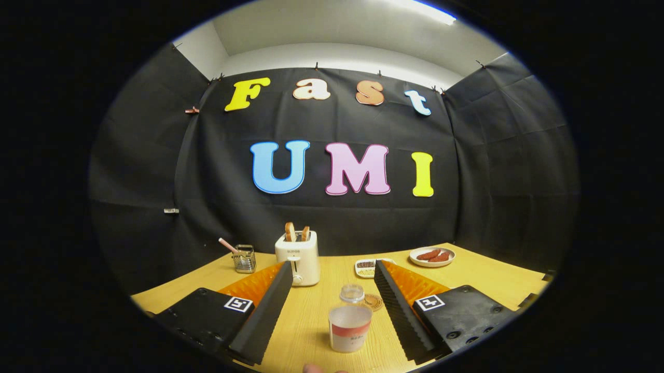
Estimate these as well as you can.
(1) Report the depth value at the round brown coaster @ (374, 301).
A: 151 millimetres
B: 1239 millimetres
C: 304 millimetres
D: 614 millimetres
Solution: C
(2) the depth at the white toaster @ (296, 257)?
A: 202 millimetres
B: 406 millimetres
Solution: B
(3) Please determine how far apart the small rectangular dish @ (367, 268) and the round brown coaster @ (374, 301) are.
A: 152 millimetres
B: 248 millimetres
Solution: B
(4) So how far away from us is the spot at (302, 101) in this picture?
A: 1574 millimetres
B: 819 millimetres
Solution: B
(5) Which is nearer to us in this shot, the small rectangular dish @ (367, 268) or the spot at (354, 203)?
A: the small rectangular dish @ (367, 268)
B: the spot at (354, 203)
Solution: A
